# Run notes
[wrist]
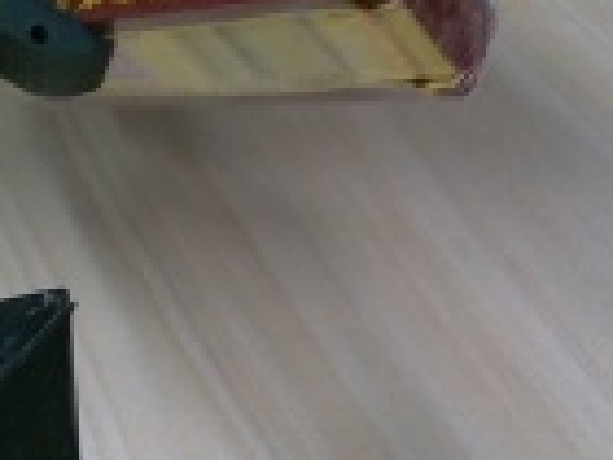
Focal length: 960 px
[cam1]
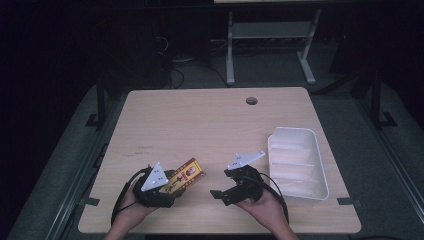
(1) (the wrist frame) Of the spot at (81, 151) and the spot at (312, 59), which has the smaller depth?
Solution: The spot at (312, 59).
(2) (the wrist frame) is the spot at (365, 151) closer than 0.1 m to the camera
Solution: No.
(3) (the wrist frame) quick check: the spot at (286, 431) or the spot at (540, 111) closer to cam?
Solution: The spot at (286, 431).
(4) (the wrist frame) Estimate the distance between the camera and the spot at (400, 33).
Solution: 0.120 m.
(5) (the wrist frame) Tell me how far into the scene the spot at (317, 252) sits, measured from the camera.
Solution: 0.220 m.
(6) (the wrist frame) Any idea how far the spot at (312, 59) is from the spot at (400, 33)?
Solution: 0.018 m.
